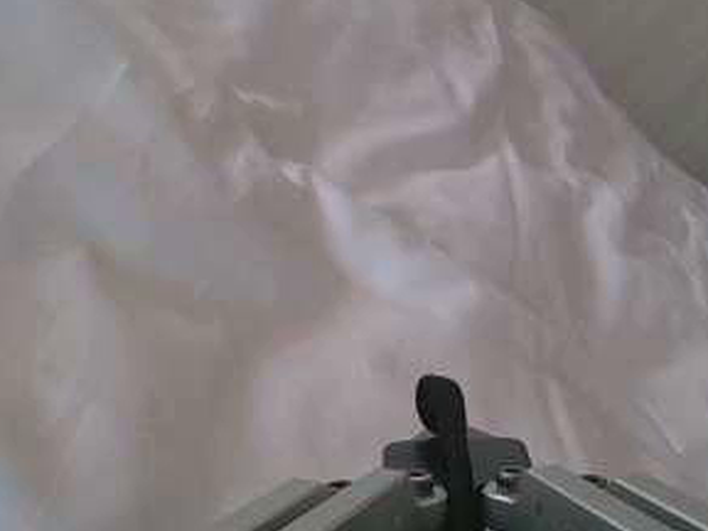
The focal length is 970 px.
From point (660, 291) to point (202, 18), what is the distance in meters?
0.399

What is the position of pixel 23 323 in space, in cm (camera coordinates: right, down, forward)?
(-7.9, 1.4, 23.6)

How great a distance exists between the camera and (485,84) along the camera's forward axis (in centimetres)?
75.7

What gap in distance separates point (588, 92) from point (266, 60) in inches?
36.70

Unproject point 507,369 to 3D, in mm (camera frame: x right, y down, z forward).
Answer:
(60, 41, 380)

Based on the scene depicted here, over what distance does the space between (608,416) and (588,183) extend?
40.3 cm

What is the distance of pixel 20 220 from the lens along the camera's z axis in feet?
0.855

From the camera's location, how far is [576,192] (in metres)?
0.768

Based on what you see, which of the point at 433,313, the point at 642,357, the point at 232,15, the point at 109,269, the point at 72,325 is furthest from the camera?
the point at 642,357

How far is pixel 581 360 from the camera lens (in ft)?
1.571

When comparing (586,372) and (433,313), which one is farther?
(586,372)

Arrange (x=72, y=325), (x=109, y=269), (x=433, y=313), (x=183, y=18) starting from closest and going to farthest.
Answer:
(x=72, y=325)
(x=109, y=269)
(x=433, y=313)
(x=183, y=18)

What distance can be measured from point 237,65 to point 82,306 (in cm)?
24.1

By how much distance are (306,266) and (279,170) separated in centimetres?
5.0

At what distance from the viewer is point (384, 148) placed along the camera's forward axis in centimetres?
53.0

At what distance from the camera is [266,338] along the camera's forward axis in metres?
0.311

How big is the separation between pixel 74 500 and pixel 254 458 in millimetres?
63

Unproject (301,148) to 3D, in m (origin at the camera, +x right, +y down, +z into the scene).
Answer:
(-0.025, -0.056, 0.460)

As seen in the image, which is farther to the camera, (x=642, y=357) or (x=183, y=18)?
(x=642, y=357)

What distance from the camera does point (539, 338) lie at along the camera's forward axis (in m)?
0.428

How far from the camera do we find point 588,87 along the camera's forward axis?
1.378 m

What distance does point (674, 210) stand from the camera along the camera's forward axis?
1.172 m

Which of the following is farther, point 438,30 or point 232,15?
point 438,30
